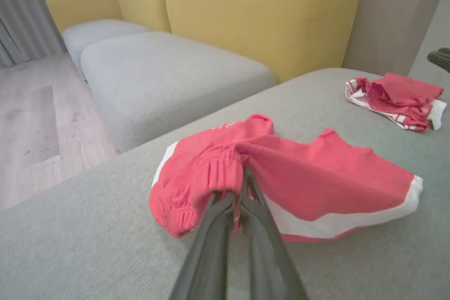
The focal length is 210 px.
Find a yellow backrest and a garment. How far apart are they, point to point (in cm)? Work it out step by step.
Yellow backrest: at (287, 31), depth ~ 69.4 cm
Garment: at (397, 96), depth ~ 37.7 cm
Offset in the image plane ~ 34.2 cm
Depth offset = 69.4 - 37.7 = 31.7 cm
Straight-line distance = sqrt(offset in the image plane**2 + depth offset**2) = sqrt(34.2**2 + 31.7**2) = 46.6 cm
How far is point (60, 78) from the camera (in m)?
1.791
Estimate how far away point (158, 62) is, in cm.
74.9
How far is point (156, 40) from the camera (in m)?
1.061
